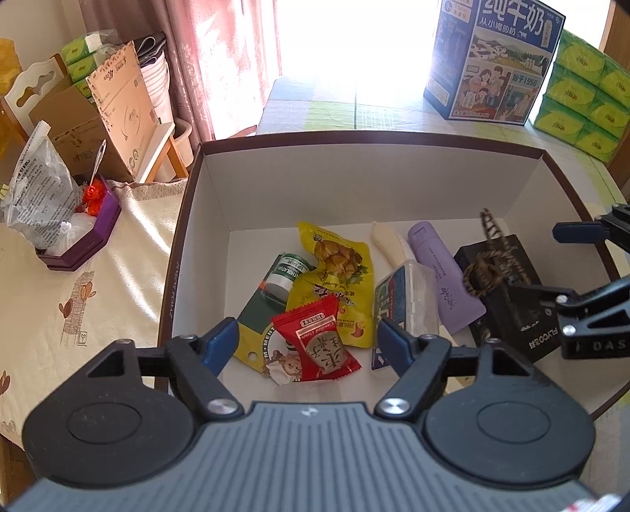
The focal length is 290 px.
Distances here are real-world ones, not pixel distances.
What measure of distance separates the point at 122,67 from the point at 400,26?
4.220 ft

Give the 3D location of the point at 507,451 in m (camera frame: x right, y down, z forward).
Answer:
(0.039, 0.040, 0.037)

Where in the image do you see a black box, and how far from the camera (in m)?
(512, 299), 0.206 m

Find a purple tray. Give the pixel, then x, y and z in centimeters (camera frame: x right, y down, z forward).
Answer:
(86, 240), at (-56.6, -2.3, 58.6)

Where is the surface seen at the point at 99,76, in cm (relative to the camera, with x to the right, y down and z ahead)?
(-60.4, -49.6, 56.6)

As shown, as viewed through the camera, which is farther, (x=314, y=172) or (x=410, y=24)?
(x=410, y=24)

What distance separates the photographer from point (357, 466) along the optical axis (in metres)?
0.042

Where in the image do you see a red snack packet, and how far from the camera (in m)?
[319,343], 0.203 m

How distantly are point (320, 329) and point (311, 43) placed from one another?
1.434 meters

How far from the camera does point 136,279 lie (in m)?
0.579

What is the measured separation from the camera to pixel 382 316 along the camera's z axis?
0.224 meters

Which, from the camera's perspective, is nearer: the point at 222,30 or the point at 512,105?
the point at 512,105

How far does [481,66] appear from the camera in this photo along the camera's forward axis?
0.340 m

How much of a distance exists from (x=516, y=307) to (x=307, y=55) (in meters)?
1.435

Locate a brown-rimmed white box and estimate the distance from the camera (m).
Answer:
(354, 185), 0.256 m

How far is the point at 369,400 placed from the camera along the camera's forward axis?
20.9 centimetres

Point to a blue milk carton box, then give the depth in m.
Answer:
(492, 59), 0.327 m

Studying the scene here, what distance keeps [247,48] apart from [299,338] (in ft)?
4.536

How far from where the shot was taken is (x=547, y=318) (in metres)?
0.195

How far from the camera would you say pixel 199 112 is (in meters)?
1.317

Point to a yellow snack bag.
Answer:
(339,276)

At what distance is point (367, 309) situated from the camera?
0.809ft

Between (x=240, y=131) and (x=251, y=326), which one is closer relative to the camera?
(x=251, y=326)
